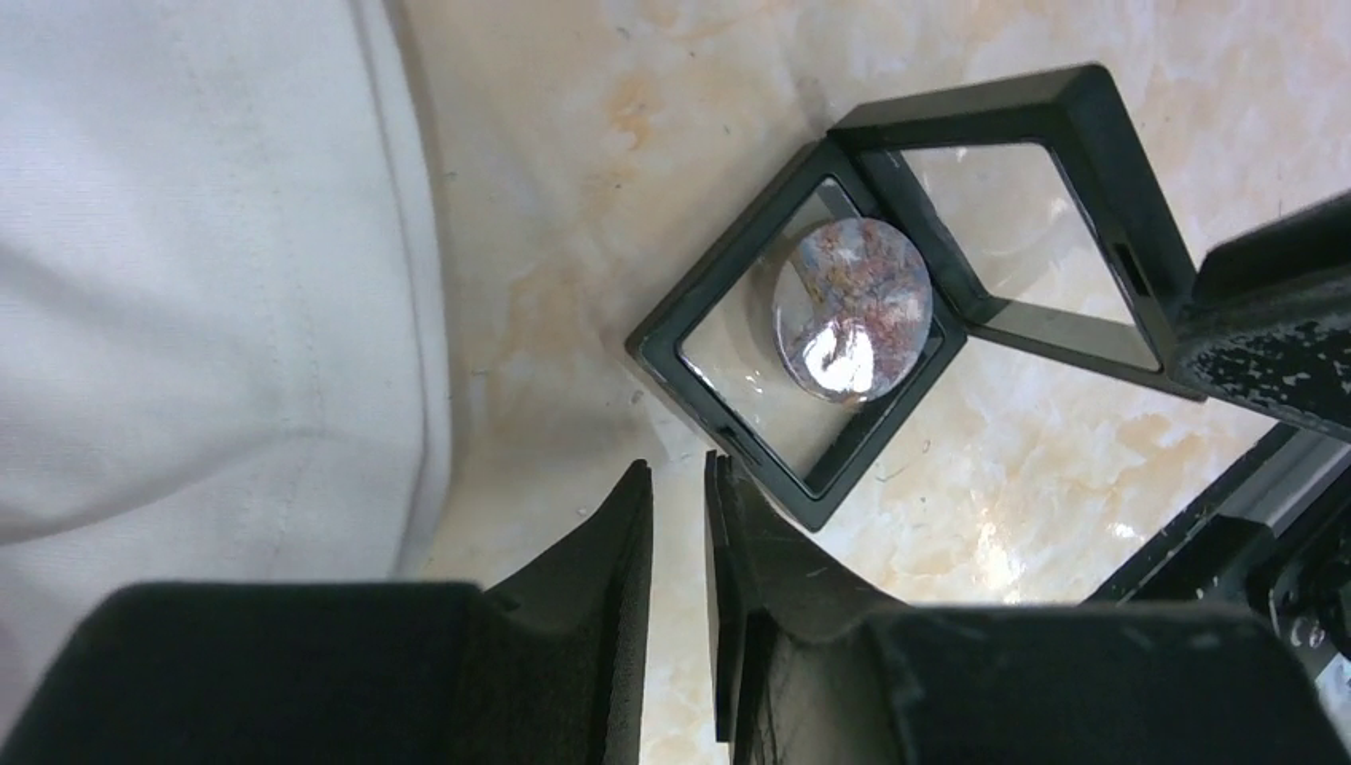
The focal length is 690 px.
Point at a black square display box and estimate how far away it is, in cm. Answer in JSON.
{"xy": [1053, 112], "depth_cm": 10.7}
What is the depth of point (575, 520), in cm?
15.6
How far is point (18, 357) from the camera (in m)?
0.106
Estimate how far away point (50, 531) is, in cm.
10.8
